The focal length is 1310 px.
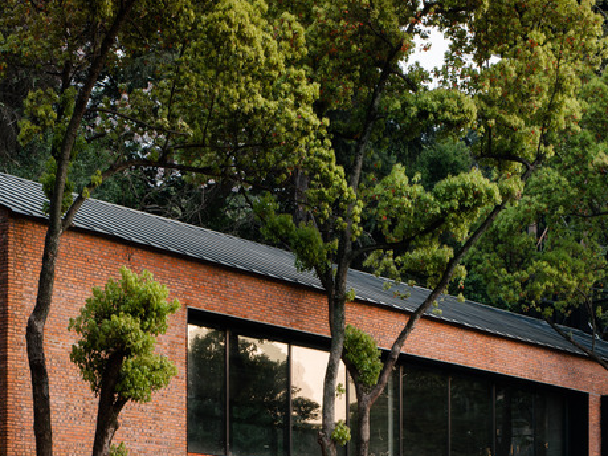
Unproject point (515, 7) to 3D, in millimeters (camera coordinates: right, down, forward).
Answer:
(3316, -3442, 20548)

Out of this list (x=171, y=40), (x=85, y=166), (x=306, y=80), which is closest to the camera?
(x=171, y=40)

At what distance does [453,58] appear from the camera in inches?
828

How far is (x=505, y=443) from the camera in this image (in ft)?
86.4

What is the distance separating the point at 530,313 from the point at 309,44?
14887 millimetres

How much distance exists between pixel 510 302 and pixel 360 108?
315 inches

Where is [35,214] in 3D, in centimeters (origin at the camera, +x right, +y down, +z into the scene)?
(-377, -18, 1873)

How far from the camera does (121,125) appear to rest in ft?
57.7

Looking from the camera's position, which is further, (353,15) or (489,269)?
(489,269)

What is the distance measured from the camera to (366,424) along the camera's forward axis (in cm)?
2049

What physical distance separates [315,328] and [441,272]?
8.23 feet

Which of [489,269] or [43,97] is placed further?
[489,269]

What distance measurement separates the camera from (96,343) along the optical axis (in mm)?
14060

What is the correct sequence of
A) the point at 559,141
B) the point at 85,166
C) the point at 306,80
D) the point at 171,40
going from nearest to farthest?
the point at 171,40, the point at 306,80, the point at 559,141, the point at 85,166

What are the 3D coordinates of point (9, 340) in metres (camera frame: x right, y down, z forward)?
(-4.03, 1.55, 18.21)

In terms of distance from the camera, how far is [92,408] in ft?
61.3

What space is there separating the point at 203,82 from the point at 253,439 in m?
6.75

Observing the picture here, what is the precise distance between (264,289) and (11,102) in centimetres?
1642

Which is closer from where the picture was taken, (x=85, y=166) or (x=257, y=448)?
(x=257, y=448)

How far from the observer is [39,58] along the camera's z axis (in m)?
17.3

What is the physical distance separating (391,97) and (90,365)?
8.10m

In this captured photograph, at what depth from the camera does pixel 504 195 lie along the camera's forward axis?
20917mm

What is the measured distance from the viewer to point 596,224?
26256 millimetres
